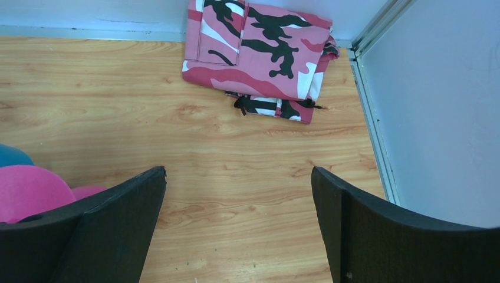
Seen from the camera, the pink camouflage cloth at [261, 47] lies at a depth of 440 millimeters.
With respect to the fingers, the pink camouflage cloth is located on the right.
